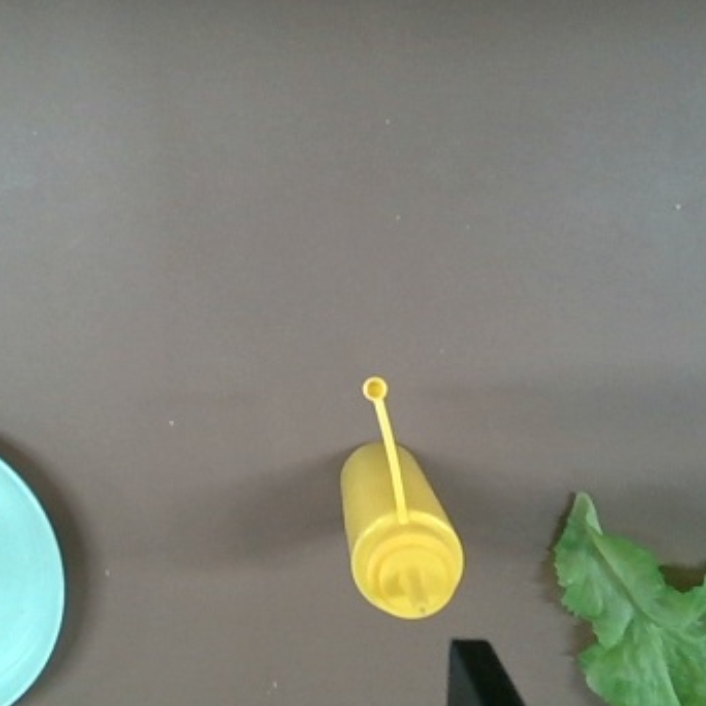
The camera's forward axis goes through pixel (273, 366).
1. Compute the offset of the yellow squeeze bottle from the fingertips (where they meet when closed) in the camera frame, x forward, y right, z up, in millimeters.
164, 66, -20
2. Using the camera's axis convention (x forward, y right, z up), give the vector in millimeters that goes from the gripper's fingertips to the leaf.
309, 256, -116
